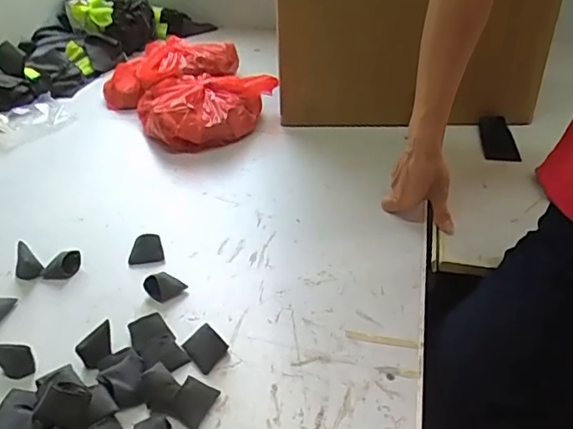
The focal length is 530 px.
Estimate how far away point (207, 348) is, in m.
0.53
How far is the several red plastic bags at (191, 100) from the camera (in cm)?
97.6
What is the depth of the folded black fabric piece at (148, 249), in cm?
66.5
